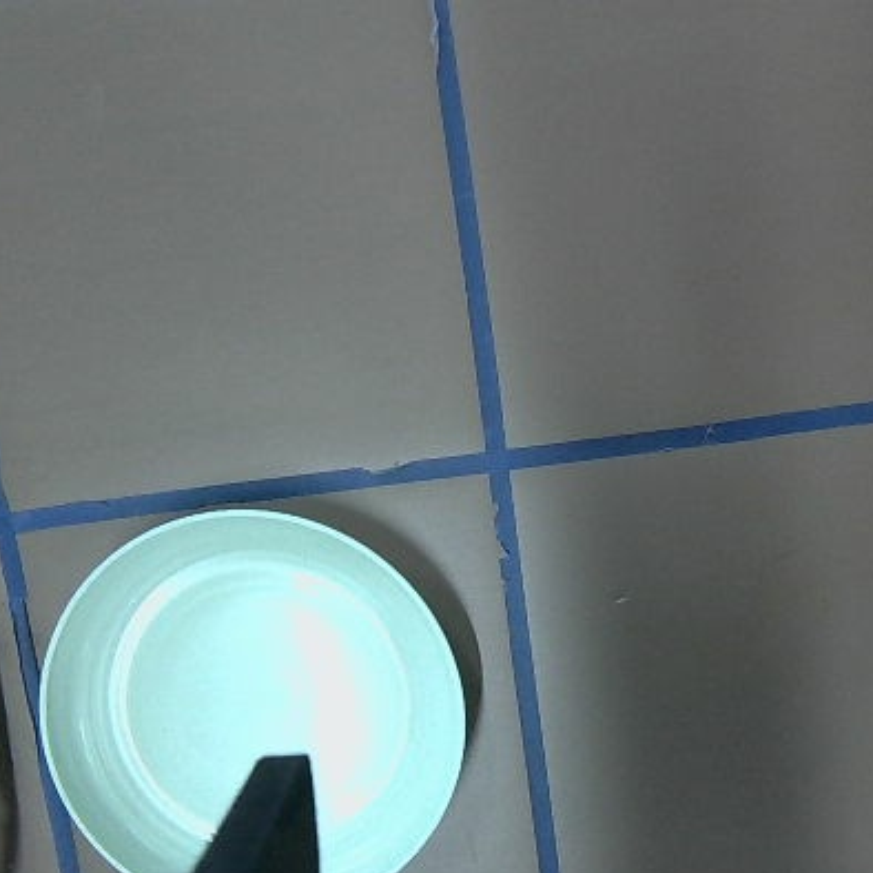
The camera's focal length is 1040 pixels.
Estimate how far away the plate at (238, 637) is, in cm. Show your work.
Physical span ≈ 19.7 cm
Opposite edges: (45, 667), (464, 742)
Span in pixels = √((464 − 45)² + (742 − 667)²) = 426 px
Depth = focal length × physical span / span in pixels = 1040 × 19.7 / 426 = 48.1 cm
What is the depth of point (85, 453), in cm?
48.7
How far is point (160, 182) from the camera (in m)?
0.47
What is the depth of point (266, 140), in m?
0.47
